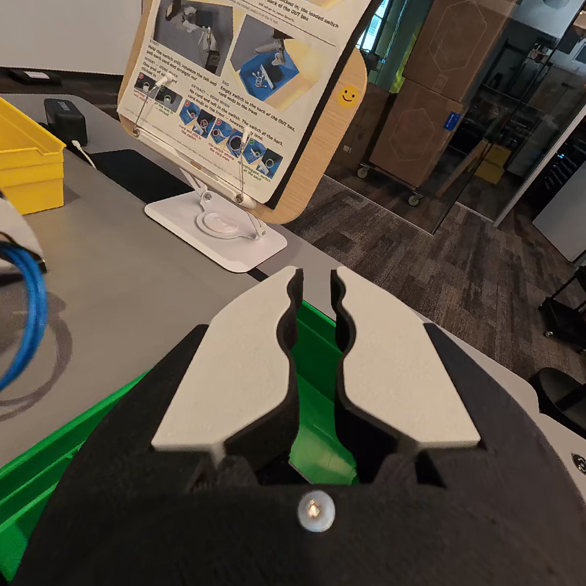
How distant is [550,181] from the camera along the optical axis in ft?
12.994

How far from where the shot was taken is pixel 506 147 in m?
3.769

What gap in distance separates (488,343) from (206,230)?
183.3cm

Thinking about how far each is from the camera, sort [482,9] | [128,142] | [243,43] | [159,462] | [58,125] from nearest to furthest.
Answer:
[159,462] < [243,43] < [58,125] < [128,142] < [482,9]

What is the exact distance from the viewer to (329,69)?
1.223ft

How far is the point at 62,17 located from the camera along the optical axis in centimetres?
255.6

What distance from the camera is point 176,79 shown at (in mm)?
458

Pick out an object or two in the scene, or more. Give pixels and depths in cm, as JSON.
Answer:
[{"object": "green bin", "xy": [43, 455], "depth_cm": 22.0}]

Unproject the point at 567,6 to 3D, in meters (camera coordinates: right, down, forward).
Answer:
(3.539, -3.675, 3.737)

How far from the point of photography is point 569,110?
3.000 meters

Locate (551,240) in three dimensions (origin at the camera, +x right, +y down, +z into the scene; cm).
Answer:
(312.7, -63.2, 357.0)

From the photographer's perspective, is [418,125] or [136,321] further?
[418,125]

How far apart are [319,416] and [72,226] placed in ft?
1.496

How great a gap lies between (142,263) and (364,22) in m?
0.426

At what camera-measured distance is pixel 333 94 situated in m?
0.379

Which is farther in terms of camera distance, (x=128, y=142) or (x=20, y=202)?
(x=128, y=142)

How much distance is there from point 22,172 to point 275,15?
0.383 metres

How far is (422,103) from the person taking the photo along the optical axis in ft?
8.355
